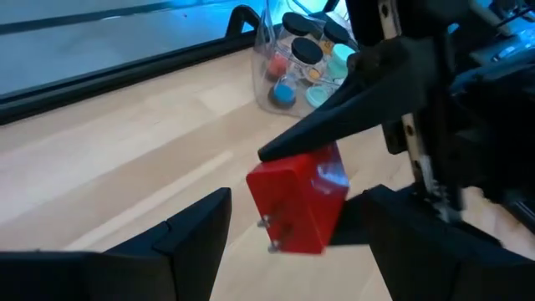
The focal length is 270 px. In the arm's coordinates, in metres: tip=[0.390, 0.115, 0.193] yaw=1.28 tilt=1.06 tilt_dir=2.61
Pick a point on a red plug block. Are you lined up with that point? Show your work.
Red plug block: pixel (298, 184)
Going straight down, the gripper lands at: (276, 218)
Error right in the image ≈ 0.002 m
Error up in the image ≈ 0.008 m
Image right, in the arm's axes = (cos(yaw), sin(yaw)) = (cos(1.28), sin(1.28)) = (0.287, 0.958)
Image up, in the arm's axes = (-sin(yaw), cos(yaw)) = (-0.958, 0.287)
Move = error right · image right + error up · image up = 0.002 · (0.287, 0.958) + 0.008 · (-0.958, 0.287) = (-0.007, 0.004) m
Goal = tip + move = (0.390, 0.115) + (-0.007, 0.004) = (0.383, 0.119) m
Length of the move = √((-0.007)² + 0.004²) = 0.008 m
Lined up (within 0.02 m)? 0.008 < 0.02, so yes
